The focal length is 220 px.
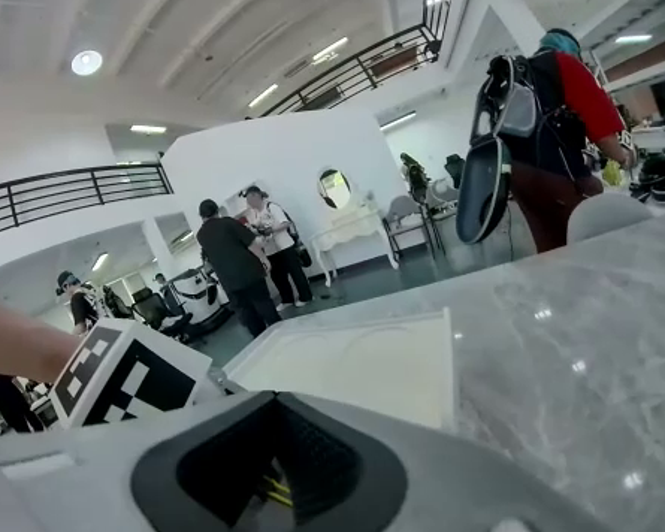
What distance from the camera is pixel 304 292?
2764 mm

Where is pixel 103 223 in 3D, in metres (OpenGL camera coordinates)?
(-3.667, 0.799, -2.509)

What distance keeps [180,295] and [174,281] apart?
0.786 ft

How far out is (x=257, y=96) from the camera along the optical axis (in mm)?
5655

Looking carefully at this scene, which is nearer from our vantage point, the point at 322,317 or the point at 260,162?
the point at 322,317

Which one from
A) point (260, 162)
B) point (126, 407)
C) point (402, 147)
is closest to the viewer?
point (126, 407)

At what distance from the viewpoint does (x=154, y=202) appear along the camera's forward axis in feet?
11.091

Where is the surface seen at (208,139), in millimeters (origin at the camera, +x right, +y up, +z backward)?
(-2047, 2267, -3283)

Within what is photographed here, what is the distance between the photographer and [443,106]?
4.296m

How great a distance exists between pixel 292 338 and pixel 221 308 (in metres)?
3.483

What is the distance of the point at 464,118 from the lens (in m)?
4.281

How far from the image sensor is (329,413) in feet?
0.260

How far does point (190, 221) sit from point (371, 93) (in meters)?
4.273

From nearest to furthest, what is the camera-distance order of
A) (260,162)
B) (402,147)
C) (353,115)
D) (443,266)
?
(443,266)
(353,115)
(260,162)
(402,147)

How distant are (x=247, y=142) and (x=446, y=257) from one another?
10.626 feet

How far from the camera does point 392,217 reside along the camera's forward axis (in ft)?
9.417

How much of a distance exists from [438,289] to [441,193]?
2.685 meters

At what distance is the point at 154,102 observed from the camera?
12.667ft

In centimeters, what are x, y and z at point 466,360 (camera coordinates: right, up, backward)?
(17.1, -11.2, -25.7)

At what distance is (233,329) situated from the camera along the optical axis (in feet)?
9.353

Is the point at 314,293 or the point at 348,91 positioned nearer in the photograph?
the point at 314,293

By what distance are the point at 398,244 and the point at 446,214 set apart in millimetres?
732
